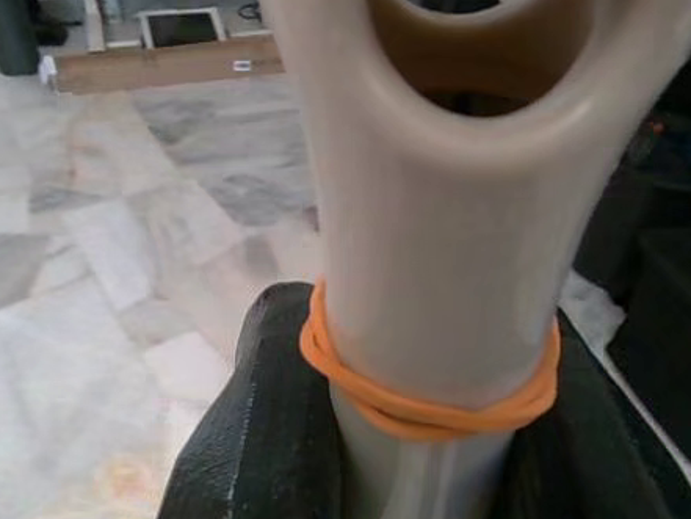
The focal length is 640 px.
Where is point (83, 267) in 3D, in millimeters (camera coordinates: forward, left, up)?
(1257, 509, -15)

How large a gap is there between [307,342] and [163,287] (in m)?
1.202

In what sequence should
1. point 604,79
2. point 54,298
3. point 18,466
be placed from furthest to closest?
1. point 54,298
2. point 18,466
3. point 604,79

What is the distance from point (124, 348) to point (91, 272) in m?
0.226

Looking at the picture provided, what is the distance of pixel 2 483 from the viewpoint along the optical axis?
0.901 meters

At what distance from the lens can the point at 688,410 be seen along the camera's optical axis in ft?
3.047

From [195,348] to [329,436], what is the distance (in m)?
1.076

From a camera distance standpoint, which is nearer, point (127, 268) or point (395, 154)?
point (395, 154)

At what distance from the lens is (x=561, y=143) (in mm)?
63

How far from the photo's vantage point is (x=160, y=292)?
120.8 cm

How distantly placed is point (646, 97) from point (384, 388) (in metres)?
0.039

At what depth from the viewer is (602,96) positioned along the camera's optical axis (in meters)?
0.063

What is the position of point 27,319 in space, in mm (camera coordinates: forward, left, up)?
(1144, 564, -106)

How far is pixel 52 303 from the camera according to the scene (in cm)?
117.8

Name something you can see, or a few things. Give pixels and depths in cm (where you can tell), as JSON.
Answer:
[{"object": "beige broom handle", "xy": [441, 209], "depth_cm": 6.5}, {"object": "orange rubber band", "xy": [431, 400]}]

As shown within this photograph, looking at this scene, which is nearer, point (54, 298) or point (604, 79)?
point (604, 79)

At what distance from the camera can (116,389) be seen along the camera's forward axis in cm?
102.9

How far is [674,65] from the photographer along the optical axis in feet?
0.207
